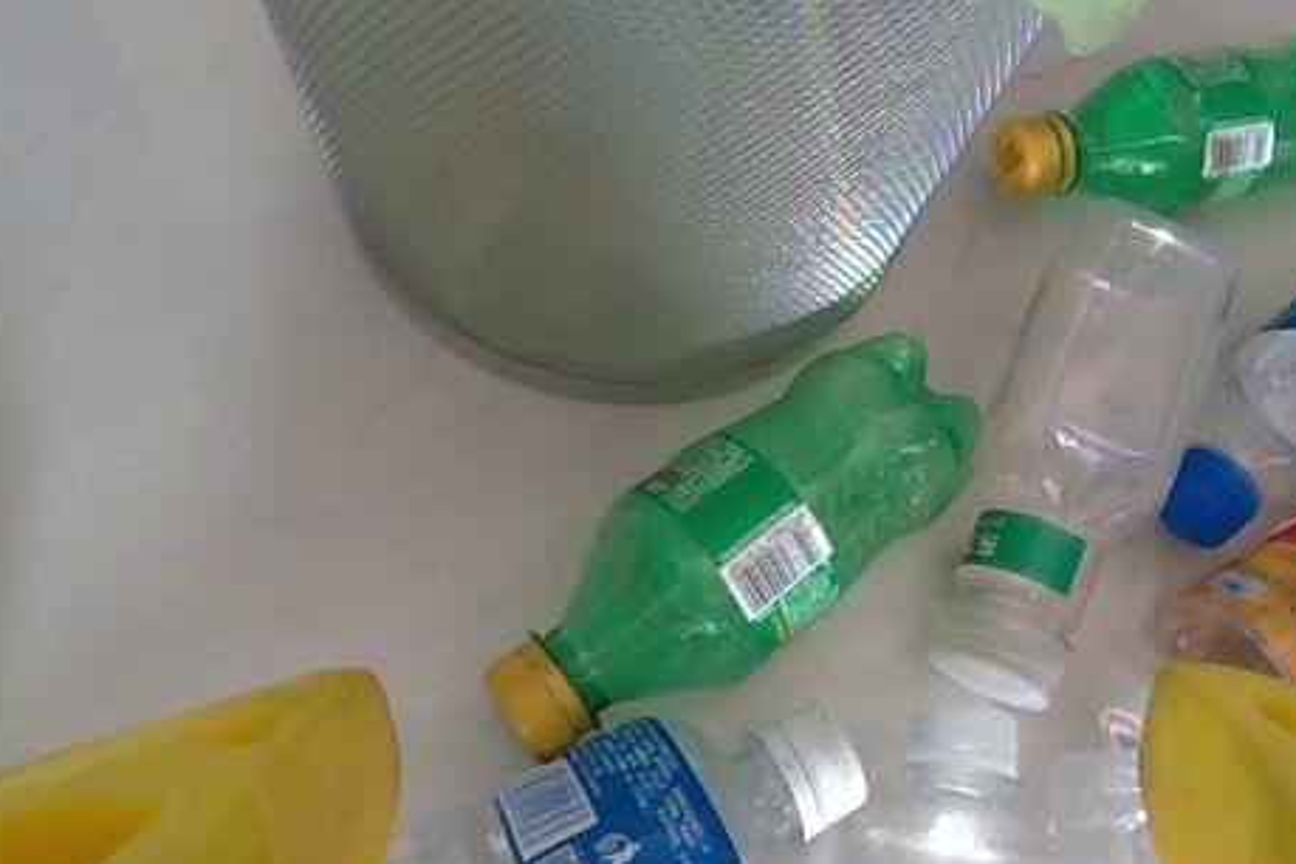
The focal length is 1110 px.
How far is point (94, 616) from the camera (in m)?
0.317
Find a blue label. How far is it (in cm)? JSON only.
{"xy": [619, 842], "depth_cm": 25.5}
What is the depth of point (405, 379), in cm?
36.6
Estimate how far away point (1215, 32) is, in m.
0.511
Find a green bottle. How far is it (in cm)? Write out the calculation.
Position in the image: (721, 554)
Opposite edges: (514, 728), (924, 387)
Size in the image = √((924 - 514)² + (728 - 387)²) = 533 px
Physical size ≈ 15.2 cm
Distance = focal length · physical size / size in the image = 1110 · 15.2 / 533 = 31.7 cm
